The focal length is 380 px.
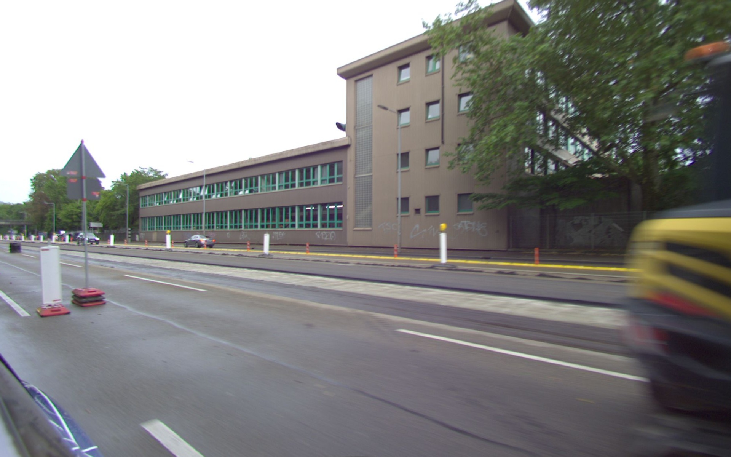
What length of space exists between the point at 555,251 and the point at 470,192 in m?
6.90

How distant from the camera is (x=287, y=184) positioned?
48.9 meters

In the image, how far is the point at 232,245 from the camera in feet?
163

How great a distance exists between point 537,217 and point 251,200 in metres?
32.9

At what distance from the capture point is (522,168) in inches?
933

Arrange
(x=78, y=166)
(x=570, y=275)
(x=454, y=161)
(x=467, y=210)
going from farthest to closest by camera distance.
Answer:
(x=467, y=210) > (x=454, y=161) > (x=570, y=275) > (x=78, y=166)

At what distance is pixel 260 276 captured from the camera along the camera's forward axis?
13.4m

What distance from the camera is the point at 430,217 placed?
30.0m

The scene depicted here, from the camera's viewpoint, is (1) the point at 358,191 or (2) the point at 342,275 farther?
(1) the point at 358,191

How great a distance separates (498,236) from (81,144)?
24.0m

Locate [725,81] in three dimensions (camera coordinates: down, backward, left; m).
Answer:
(-0.85, -2.28, -2.20)

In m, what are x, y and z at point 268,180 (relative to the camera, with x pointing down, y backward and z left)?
(-5.54, -46.62, 11.24)

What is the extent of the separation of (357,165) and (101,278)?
81.9ft

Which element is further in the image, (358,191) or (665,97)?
(358,191)

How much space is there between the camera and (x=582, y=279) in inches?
398

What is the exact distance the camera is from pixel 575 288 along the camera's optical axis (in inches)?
345

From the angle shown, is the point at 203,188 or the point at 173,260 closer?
the point at 173,260

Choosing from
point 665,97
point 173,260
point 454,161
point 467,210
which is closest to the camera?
point 665,97

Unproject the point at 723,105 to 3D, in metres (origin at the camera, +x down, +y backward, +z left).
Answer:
(-0.72, -2.31, -2.21)

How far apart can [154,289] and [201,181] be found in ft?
161

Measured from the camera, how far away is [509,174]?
2222cm

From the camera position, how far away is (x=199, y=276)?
1369cm

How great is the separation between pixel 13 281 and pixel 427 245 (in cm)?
2422
